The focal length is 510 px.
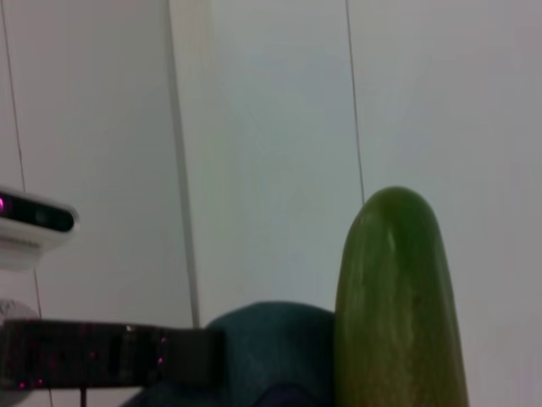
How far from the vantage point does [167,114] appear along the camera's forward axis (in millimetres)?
1095

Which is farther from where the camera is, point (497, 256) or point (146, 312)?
point (146, 312)

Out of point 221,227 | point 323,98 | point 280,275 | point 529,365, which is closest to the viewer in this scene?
point 529,365

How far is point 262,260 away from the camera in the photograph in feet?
2.647

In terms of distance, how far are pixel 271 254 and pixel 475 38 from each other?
1.527 feet

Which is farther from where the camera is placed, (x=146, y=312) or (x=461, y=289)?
(x=146, y=312)

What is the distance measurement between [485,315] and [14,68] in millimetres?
946

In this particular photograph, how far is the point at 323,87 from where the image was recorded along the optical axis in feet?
1.867

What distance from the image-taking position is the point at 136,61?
1.061 m

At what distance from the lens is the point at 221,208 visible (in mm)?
926

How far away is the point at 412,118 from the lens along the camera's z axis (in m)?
0.454

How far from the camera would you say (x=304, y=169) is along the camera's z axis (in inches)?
25.11

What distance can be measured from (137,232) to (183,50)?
395mm

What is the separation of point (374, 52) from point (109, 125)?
2.358 ft

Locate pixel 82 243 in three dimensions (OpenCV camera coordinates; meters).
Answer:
(-0.401, 0.080, 1.068)

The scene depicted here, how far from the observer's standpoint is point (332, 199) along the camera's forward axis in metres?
0.593

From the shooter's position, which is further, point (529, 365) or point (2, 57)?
point (2, 57)

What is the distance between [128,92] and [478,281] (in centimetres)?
84.9

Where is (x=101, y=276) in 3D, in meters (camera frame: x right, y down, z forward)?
(-0.371, 0.152, 1.090)

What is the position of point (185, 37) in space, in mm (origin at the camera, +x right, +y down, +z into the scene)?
(-166, -306, 945)

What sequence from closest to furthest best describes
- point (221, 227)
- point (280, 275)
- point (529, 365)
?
1. point (529, 365)
2. point (280, 275)
3. point (221, 227)

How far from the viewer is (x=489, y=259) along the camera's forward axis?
403 mm

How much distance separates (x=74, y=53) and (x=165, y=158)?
268 millimetres
